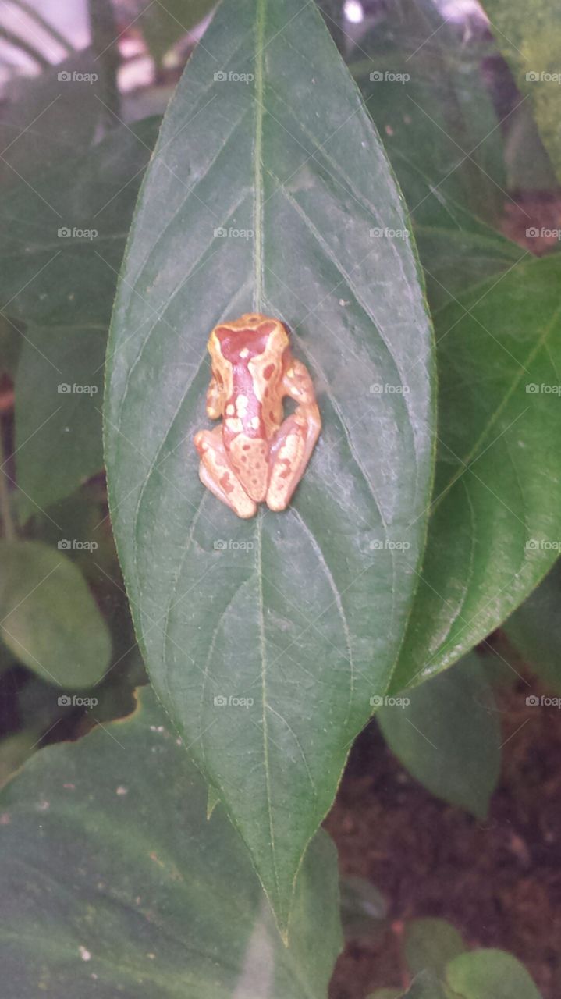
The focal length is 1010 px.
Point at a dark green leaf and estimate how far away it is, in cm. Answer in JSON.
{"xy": [449, 735], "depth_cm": 17.9}
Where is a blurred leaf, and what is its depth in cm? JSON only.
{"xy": [58, 413], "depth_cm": 18.0}
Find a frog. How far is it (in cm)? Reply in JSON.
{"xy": [256, 416], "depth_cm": 13.1}
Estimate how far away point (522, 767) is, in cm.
18.7
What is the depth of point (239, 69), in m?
0.12
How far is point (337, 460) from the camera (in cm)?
11.9
